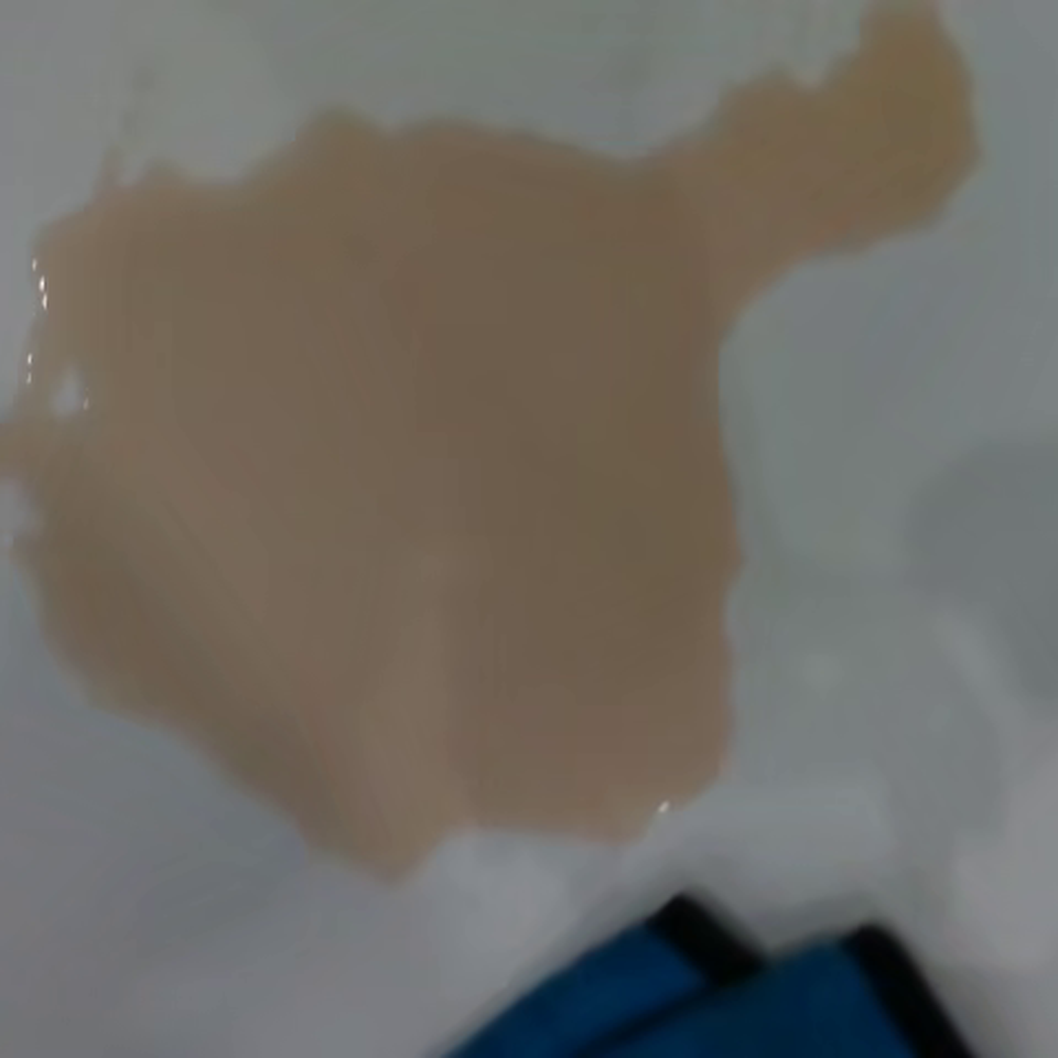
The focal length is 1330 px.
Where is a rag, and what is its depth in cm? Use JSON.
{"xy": [708, 995], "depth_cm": 23.1}
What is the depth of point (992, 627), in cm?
24.6
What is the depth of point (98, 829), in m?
0.234
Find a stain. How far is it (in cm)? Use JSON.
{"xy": [400, 466], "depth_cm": 24.4}
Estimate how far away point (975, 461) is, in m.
0.250
